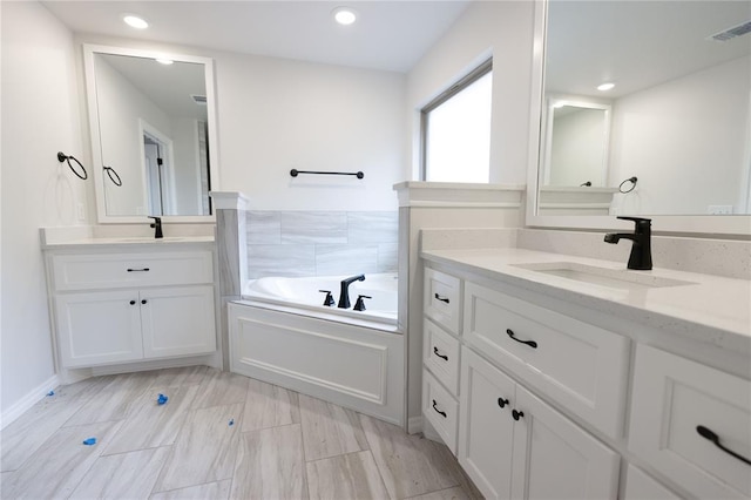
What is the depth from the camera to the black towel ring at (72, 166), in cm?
218.4
